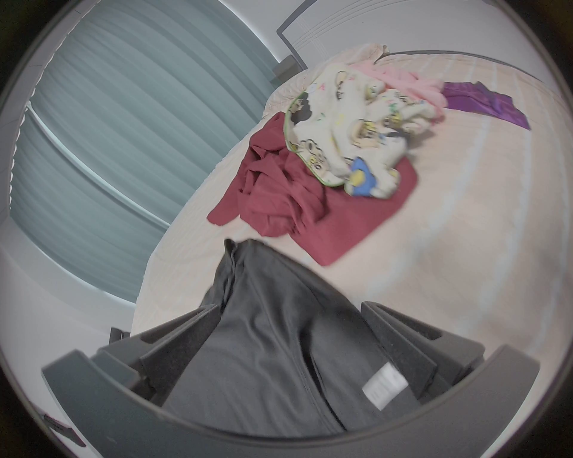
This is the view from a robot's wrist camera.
Prompt: Which is at a greater distance from the camera, pixel column 342, row 255 or pixel column 170, row 110? Return JSON.
Response: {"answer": "pixel column 170, row 110"}

Prompt: Which is at a greater distance from the camera, pixel column 172, row 242 or pixel column 417, row 219? Return JSON.
Response: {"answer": "pixel column 172, row 242"}

Prompt: Which is at a greater distance from the camera, pixel column 422, row 268 or pixel column 343, row 193? Return JSON.
Response: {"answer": "pixel column 343, row 193"}

Prompt: Find the distance between pixel column 236, row 165 and the camera. (in cm) Return JSON.
Response: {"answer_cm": 59.4}

